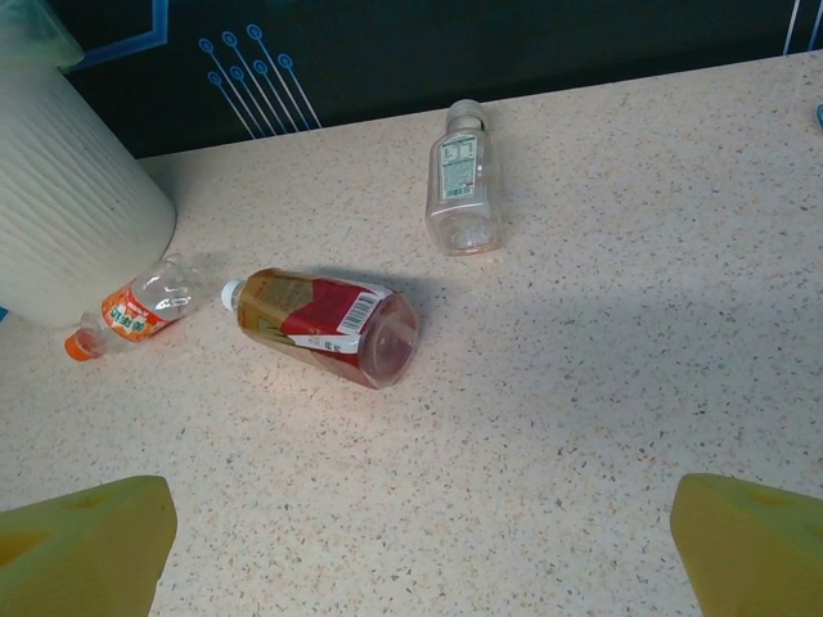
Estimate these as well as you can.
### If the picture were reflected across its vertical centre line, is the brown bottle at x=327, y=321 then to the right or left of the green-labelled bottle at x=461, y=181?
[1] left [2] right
2

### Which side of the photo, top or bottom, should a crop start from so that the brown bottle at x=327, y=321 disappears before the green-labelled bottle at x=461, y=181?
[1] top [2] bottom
2

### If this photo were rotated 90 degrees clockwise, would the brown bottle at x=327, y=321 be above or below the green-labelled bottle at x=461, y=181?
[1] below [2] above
2

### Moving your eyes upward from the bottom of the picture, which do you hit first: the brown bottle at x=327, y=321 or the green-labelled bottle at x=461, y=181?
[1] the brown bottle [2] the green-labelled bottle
1

